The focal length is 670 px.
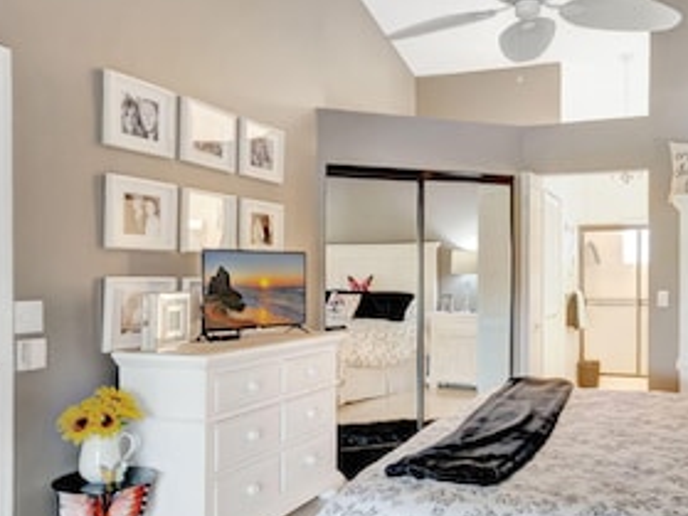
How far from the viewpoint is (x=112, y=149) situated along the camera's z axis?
10.4ft

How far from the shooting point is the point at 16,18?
2.81m

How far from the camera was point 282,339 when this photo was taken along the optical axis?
3423 mm

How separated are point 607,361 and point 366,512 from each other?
704 cm

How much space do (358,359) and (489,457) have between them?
310 cm

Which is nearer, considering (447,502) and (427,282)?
(447,502)

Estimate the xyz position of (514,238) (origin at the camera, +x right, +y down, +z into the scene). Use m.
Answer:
(1.37, -0.15, 5.13)

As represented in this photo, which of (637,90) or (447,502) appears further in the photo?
(637,90)

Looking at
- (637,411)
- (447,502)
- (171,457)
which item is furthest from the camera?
(171,457)

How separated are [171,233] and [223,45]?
116cm

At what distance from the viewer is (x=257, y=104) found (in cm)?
421

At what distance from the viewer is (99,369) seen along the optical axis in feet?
10.1

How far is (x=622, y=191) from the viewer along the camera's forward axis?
7.63 m

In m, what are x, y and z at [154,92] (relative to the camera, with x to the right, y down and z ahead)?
(-0.87, -0.78, 3.38)

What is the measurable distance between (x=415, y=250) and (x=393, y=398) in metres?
1.12

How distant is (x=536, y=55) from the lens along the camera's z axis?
123 inches

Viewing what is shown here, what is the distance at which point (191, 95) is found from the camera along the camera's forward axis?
3.67 m

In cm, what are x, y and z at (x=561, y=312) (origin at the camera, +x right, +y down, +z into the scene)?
(204, 51, 592)

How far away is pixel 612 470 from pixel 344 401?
3.25m

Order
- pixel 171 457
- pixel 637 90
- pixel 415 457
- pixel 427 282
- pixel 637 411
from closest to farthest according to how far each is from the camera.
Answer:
pixel 415 457, pixel 637 411, pixel 171 457, pixel 427 282, pixel 637 90

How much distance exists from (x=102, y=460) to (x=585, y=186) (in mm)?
6440

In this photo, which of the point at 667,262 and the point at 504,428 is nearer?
the point at 504,428

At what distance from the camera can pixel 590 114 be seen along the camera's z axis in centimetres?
759
